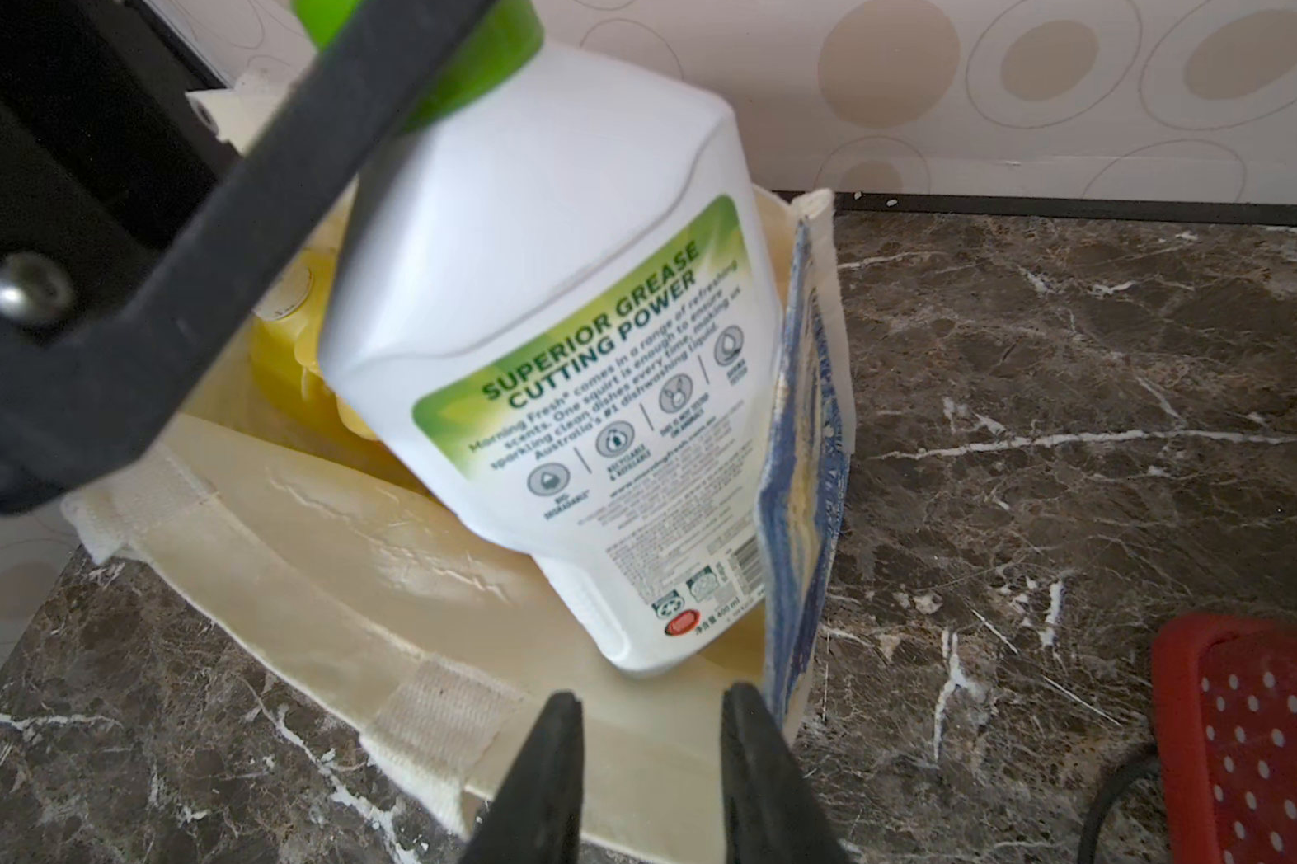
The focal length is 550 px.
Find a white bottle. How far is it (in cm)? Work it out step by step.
Location: (551, 331)
Endpoints: (442, 500), (748, 175)
Size in the image = sqrt((748 - 442)^2 + (500 - 175)^2) = 446 px
Physical size: about 7.2 cm
Distance = focal length * physical size / size in the image = 550 * 7.2 / 446 = 8.9 cm
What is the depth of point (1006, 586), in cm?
35.6
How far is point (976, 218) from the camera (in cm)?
47.3
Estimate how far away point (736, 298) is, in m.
0.10
